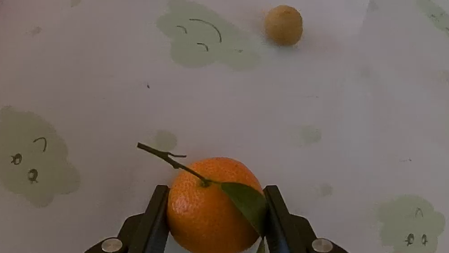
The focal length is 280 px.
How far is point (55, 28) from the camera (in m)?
0.151
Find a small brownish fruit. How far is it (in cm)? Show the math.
Position in the image: (284, 25)
Edge pixels: (263, 25), (303, 25)
Size in the image = 303 - 263 = 40 px
True size ≈ 2.3 cm
Distance from the camera = focal length × true size / size in the image = 280 × 2.3 / 40 = 16.1 cm
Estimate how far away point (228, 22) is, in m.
0.163
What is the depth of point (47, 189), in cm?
12.0
